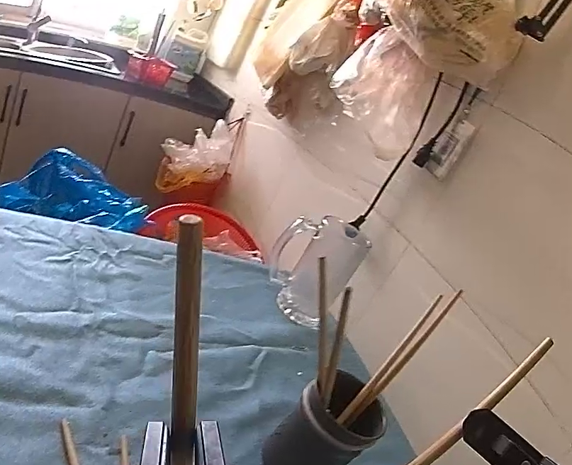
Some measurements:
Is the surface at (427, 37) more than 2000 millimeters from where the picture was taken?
no
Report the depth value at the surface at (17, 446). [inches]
9.8 inches
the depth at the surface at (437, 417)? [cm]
63.3 centimeters
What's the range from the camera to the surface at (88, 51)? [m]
1.474 meters
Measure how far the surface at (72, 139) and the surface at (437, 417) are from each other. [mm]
1306 millimeters
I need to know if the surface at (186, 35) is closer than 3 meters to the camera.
yes
